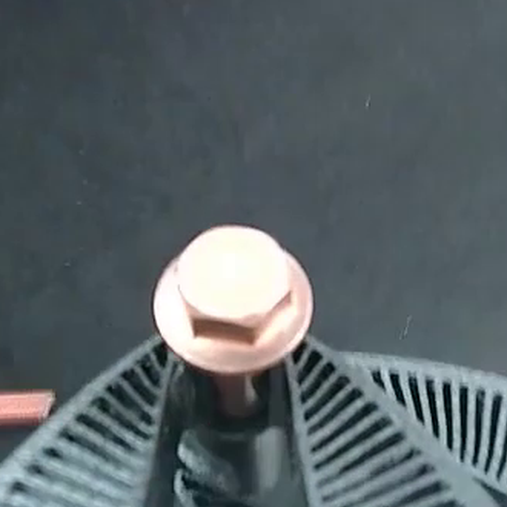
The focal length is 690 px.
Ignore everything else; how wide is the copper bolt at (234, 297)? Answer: Something like 2.3 cm.
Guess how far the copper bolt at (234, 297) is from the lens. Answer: The depth is 10.4 cm.
